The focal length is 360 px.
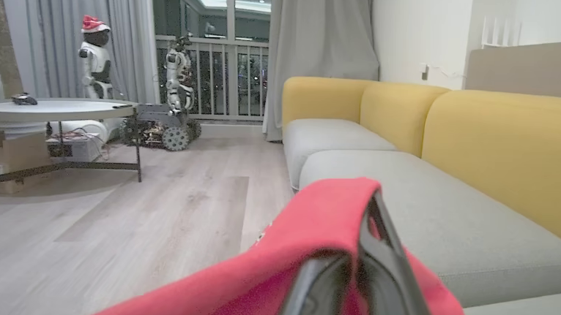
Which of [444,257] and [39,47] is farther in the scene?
[39,47]

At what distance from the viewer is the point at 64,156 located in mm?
2760

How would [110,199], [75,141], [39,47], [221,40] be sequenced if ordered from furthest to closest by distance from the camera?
[221,40] → [39,47] → [75,141] → [110,199]

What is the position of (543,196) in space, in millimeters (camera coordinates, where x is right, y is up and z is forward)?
(736, -117, 923)

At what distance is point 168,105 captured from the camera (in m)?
3.331

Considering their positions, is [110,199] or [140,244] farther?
[110,199]

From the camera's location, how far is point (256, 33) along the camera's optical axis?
393.4 centimetres

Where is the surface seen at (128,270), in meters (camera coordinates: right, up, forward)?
(-0.523, -0.397, 1.443)

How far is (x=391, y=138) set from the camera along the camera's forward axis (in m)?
2.138

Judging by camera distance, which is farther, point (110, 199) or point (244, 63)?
point (244, 63)

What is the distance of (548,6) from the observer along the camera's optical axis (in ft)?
5.339

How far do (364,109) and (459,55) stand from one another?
95.3 cm

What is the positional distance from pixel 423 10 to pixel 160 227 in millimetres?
2168

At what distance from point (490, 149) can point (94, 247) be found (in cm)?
156.9

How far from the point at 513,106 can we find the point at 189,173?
208.0 cm

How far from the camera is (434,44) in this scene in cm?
227.9

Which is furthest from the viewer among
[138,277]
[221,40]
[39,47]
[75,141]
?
[221,40]

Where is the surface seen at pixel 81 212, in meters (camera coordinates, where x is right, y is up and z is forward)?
(-0.934, -0.260, 1.983)

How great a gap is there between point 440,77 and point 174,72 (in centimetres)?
221.6

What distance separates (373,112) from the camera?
8.352ft

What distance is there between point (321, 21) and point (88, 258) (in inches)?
112.11

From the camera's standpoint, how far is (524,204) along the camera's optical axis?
39.37 inches

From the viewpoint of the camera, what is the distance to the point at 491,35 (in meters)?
1.855
